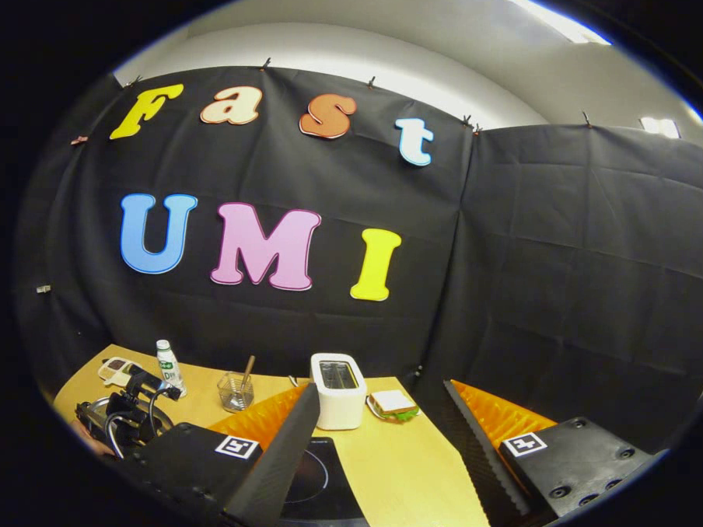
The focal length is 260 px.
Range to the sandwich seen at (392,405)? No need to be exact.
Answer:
580 mm
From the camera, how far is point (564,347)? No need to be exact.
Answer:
607 mm
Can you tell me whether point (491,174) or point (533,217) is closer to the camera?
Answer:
Point (533,217)
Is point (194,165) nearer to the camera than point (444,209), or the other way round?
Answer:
Point (194,165)
